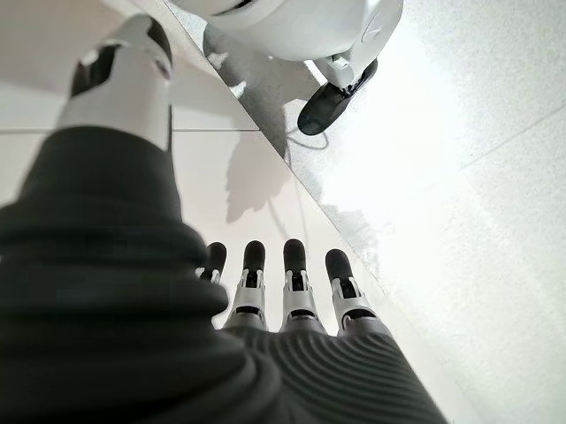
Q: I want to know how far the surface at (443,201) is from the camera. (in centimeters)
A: Depth: 56.4 centimeters.
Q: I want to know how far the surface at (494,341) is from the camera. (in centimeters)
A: Depth: 57.0 centimeters.
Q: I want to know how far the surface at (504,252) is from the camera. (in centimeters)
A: Depth: 55.2 centimeters.
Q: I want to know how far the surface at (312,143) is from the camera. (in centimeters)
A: Depth: 59.8 centimeters.
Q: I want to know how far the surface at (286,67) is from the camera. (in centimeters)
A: Depth: 57.7 centimeters.
